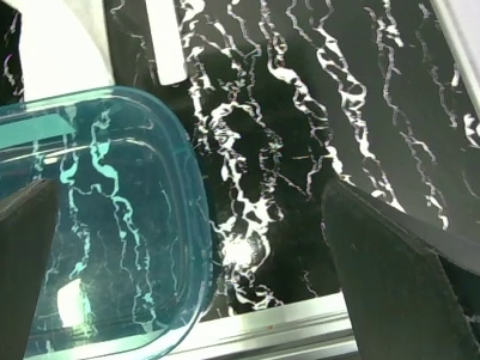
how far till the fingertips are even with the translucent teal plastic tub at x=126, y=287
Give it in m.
0.106 metres
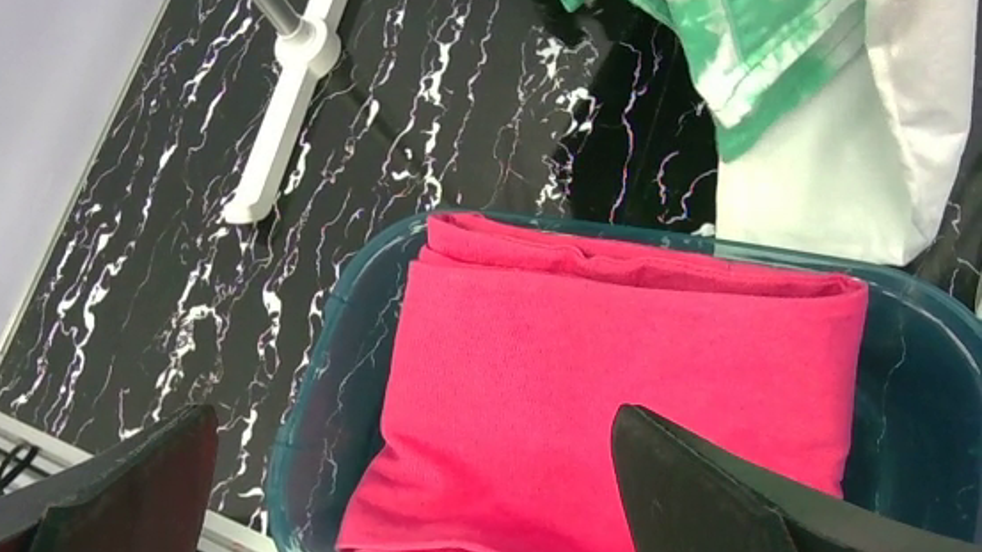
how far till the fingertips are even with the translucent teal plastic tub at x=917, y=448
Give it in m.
0.105 metres
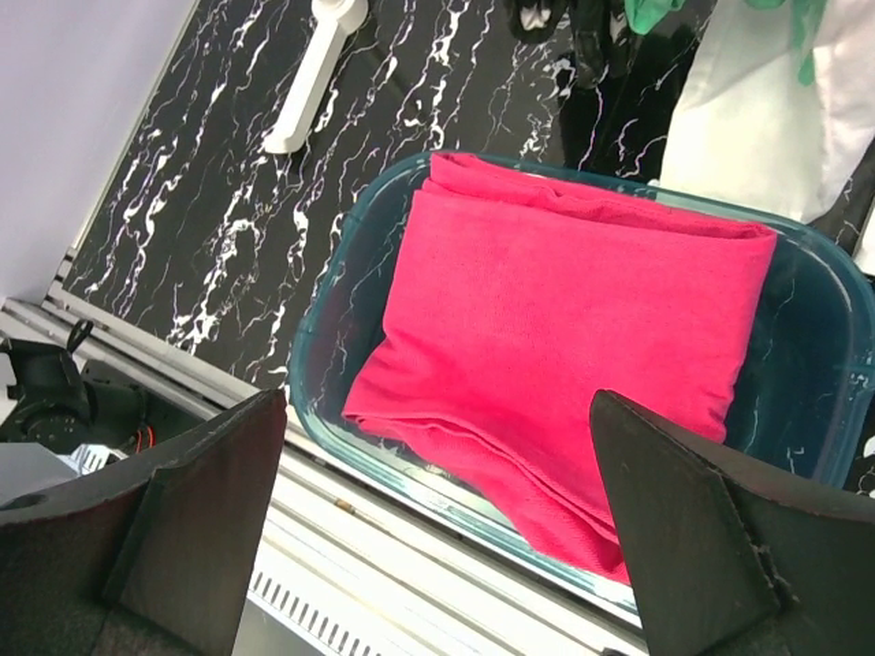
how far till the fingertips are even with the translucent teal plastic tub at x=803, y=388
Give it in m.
0.115 metres
